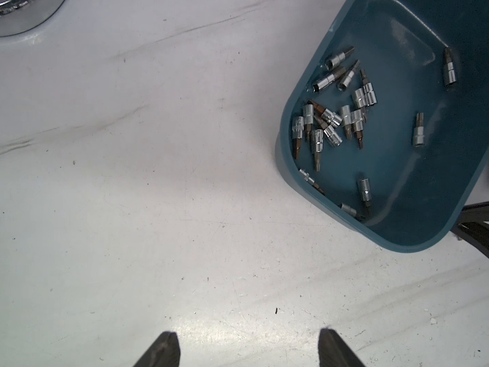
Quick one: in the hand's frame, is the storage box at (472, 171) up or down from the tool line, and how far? 2.6 cm up in the wrist view.
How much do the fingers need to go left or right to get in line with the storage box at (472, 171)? Something like 19.4 cm to the right.
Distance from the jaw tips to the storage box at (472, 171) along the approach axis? Approx. 12.0 cm.
